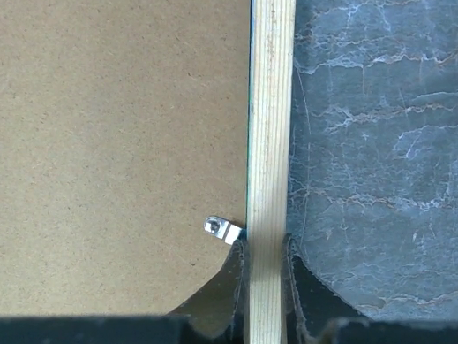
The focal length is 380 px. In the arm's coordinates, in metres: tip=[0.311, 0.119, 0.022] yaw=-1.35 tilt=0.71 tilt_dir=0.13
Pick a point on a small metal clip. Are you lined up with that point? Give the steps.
Small metal clip: pixel (217, 225)
Going straight down, the gripper lands at: (264, 235)
Gap right in the picture ≈ -0.020 m
Gap up in the picture ≈ 0.005 m
Picture right, in the arm's axes = (cos(yaw), sin(yaw)) = (cos(-1.35), sin(-1.35)) = (0.219, -0.976)
Picture up, in the arm's axes = (-sin(yaw), cos(yaw)) = (0.976, 0.219)
Move = gap right × picture right + gap up × picture up = -0.020 × (0.219, -0.976) + 0.005 × (0.976, 0.219) = (0.000, 0.021) m
Goal = tip + move = (0.311, 0.119) + (0.000, 0.021) = (0.311, 0.140) m
Distance to move = √(0.000² + 0.021²) = 0.021 m
Lined up (within 0.02 m)? 0.021 ≥ 0.02, so no
